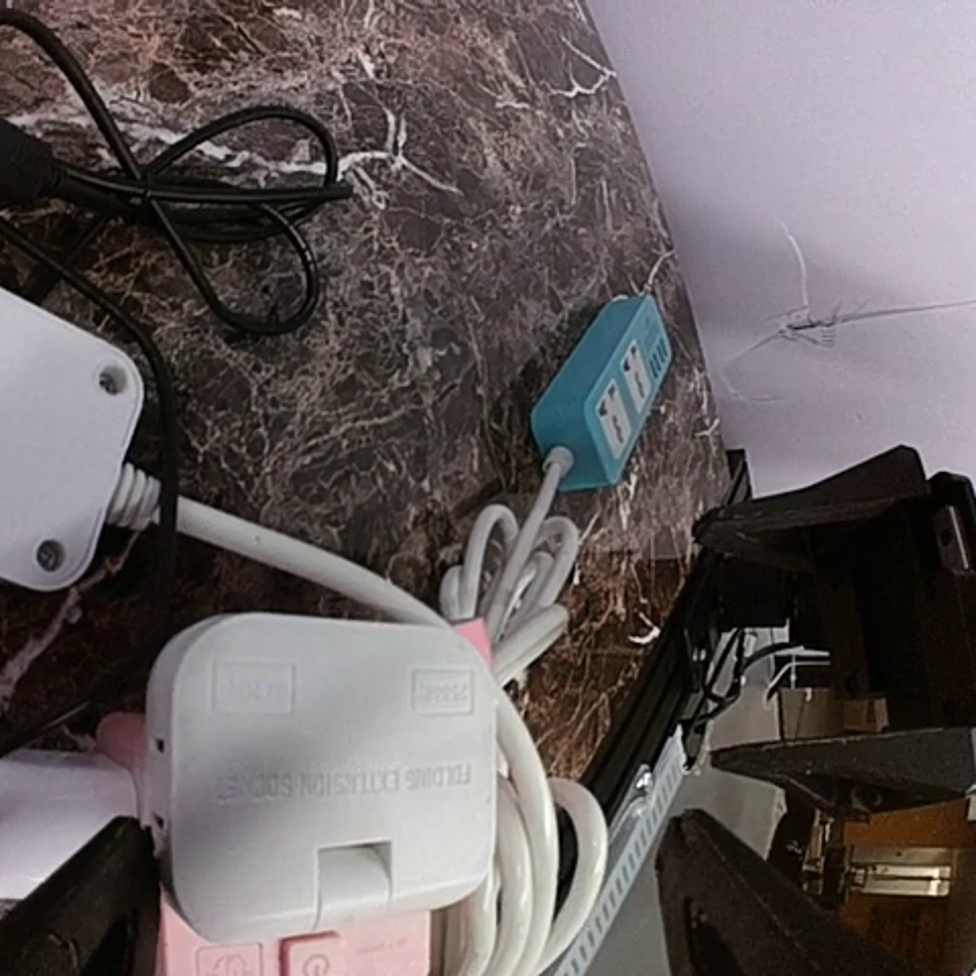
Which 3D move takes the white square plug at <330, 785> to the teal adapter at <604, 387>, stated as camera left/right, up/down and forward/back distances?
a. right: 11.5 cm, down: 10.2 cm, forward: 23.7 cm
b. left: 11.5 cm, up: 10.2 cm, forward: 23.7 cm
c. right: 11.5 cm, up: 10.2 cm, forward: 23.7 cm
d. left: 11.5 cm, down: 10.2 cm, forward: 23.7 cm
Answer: c
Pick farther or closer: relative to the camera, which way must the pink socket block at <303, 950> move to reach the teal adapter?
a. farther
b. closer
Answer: a
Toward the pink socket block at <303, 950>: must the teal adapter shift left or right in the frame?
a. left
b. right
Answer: a
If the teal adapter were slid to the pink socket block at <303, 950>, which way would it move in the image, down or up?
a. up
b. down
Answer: b
